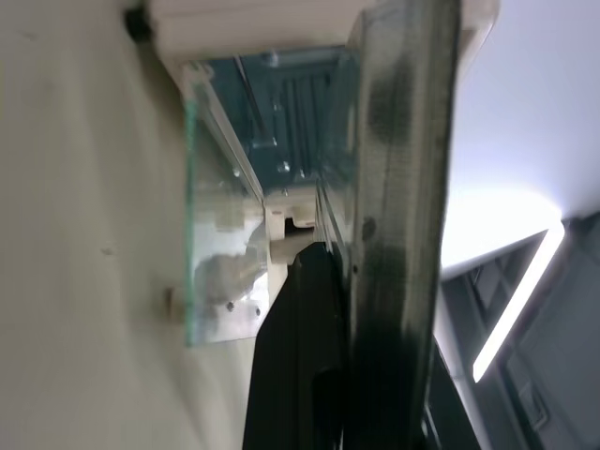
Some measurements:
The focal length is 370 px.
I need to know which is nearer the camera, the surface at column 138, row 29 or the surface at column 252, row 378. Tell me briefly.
The surface at column 252, row 378.
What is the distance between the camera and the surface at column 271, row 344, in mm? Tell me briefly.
64 millimeters or so.
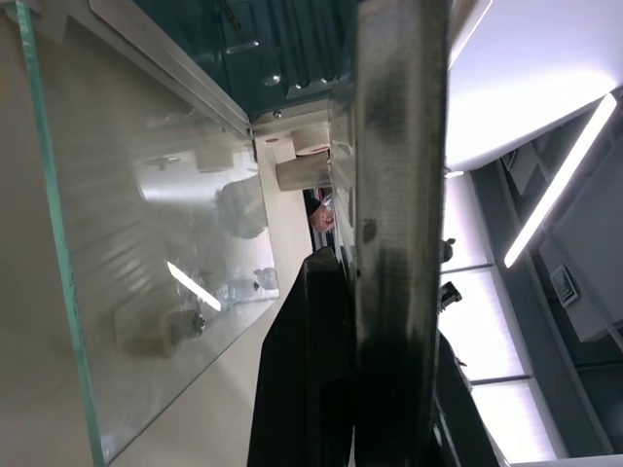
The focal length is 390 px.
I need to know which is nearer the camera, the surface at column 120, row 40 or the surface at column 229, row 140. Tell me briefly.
The surface at column 120, row 40.
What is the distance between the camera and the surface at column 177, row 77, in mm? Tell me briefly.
231 millimeters or so.
